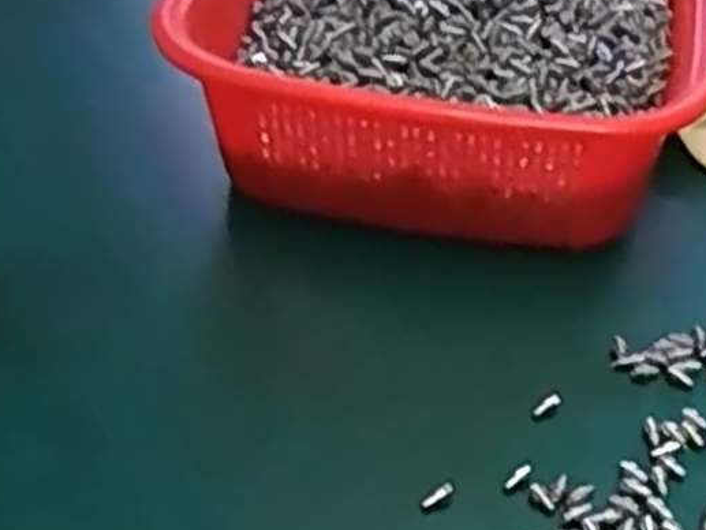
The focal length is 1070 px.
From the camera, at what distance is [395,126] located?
1.233ft

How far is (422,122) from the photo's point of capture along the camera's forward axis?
1.204 feet

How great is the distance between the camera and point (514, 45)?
42.5 cm

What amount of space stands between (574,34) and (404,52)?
7.2 cm

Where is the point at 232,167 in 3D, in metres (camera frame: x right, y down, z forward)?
(-0.045, -0.037, 0.426)

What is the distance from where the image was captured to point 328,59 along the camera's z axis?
433 mm

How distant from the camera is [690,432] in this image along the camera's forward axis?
338 millimetres

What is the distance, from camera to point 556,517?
317 millimetres

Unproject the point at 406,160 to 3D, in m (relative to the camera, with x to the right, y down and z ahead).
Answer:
(0.020, -0.038, 0.390)

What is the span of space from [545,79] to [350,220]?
95mm

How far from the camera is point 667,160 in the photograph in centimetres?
44.9

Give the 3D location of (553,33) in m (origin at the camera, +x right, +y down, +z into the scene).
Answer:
(0.082, -0.094, 0.431)

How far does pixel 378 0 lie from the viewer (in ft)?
1.454

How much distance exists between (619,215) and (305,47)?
0.143 meters

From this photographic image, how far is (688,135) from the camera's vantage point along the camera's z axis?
0.459 metres
